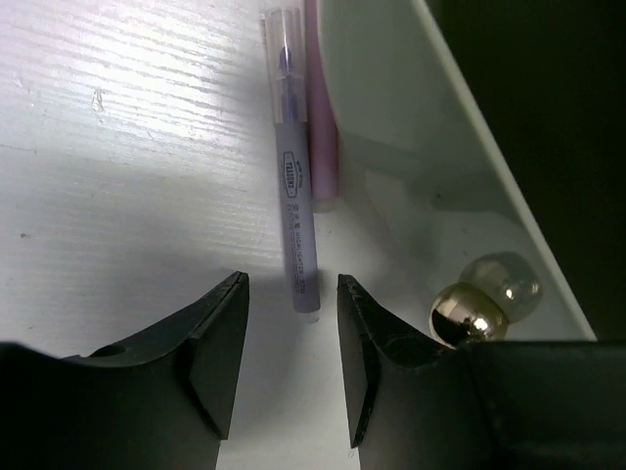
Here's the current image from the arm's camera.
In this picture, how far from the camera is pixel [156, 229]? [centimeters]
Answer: 14.3 cm
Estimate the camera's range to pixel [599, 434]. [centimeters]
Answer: 3.0 cm
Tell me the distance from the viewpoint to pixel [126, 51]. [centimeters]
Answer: 12.8 cm
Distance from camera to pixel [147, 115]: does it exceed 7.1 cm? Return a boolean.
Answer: true
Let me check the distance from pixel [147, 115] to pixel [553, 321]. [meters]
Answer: 0.139 m
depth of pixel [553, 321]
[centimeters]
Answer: 9.3 cm
